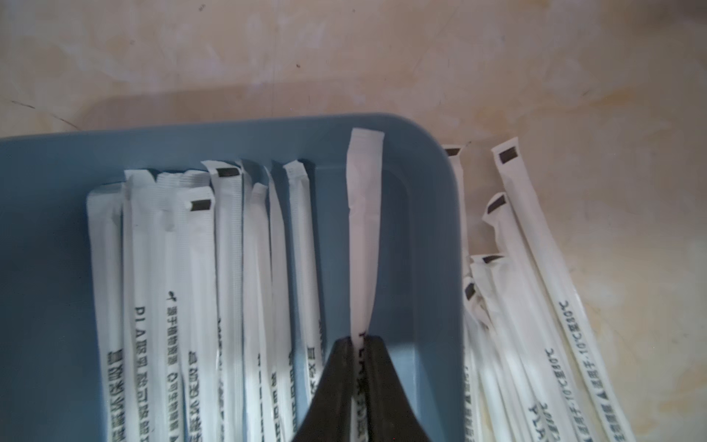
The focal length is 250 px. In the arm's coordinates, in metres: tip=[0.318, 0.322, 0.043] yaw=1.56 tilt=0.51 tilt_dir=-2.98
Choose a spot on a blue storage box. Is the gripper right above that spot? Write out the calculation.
Blue storage box: pixel (60, 330)
Going straight down, the gripper lands at: (353, 360)
Error right in the picture ≈ -0.142 m
Error up in the picture ≈ 0.001 m
Picture right, in the arm's axes = (cos(yaw), sin(yaw)) = (cos(1.56), sin(1.56)) = (0.011, 1.000)
Picture up, in the arm's axes = (-sin(yaw), cos(yaw)) = (-1.000, 0.011)
Move = error right · picture right + error up · picture up = -0.142 · (0.011, 1.000) + 0.001 · (-1.000, 0.011) = (-0.003, -0.142) m
Target = tip + move = (0.318, 0.322) + (-0.003, -0.142) = (0.315, 0.180) m
Distance to move = √((-0.003)² + (-0.142)²) = 0.142 m
Lined up (within 0.02 m)? 0.142 ≥ 0.02, so no
